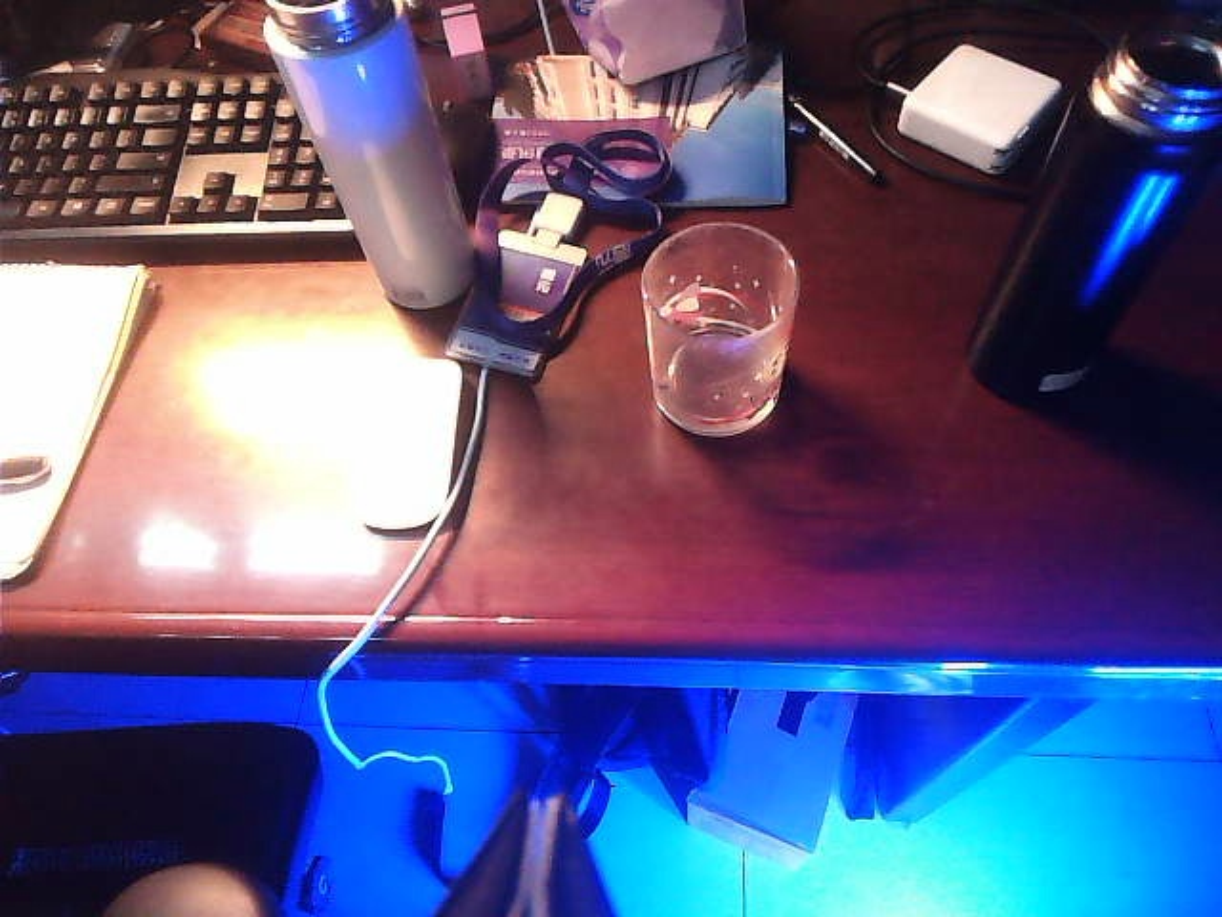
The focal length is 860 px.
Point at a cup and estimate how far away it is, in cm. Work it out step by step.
Location: (718, 285)
Edges: (719, 222), (719, 434)
Apparent span = 434 - 222 = 212 px
Real span: about 11.5 cm
Distance from the camera = focal length * real span / apparent span = 860 * 11.5 / 212 = 46.7 cm
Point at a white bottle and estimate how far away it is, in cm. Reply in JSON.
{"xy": [346, 52], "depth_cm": 40.9}
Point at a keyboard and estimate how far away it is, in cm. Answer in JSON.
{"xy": [125, 157], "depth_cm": 60.0}
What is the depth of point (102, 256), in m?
0.59
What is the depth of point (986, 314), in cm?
47.5
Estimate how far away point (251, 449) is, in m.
0.51
